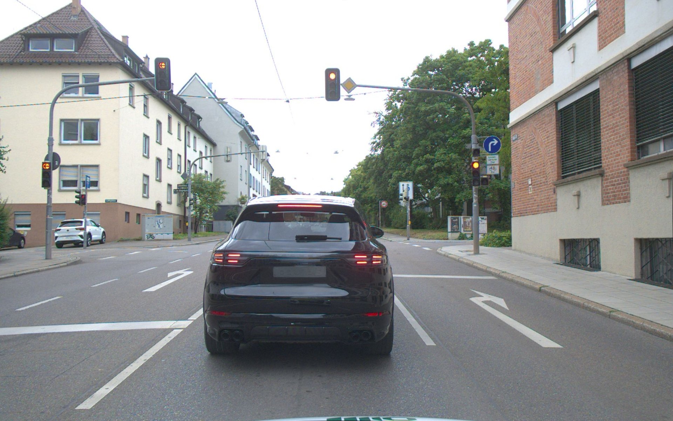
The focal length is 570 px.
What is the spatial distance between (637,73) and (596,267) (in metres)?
4.51

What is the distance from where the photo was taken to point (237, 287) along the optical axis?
5266 mm

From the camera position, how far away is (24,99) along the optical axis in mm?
36953

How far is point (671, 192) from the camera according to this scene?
10744mm

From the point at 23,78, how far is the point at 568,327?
3903cm

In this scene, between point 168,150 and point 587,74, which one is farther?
point 168,150

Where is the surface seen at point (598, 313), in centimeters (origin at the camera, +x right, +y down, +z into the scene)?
(402, 159, 889)

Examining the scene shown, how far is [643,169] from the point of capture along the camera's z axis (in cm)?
1176

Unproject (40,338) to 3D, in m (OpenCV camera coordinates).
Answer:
(-3.74, 1.54, 7.01)

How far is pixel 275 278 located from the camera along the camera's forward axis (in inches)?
195

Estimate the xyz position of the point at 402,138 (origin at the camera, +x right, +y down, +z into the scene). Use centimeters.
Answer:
(465, -505, 4353)

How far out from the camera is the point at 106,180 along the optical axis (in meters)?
36.8

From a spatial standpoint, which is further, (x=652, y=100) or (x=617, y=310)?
(x=652, y=100)

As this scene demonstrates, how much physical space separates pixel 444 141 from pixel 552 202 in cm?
3131

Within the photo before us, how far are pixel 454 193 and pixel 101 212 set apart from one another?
24.2 metres

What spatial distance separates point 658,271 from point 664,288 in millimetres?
1382

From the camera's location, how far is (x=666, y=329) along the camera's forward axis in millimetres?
7285

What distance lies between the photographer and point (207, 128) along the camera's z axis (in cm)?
6836

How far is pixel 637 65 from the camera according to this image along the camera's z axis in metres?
12.2

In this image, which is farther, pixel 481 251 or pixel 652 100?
pixel 481 251

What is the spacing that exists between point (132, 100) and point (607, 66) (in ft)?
113

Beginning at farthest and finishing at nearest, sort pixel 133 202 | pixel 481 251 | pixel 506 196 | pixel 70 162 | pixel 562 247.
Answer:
pixel 506 196 → pixel 133 202 → pixel 70 162 → pixel 481 251 → pixel 562 247

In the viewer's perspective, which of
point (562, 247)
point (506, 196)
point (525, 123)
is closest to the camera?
point (562, 247)
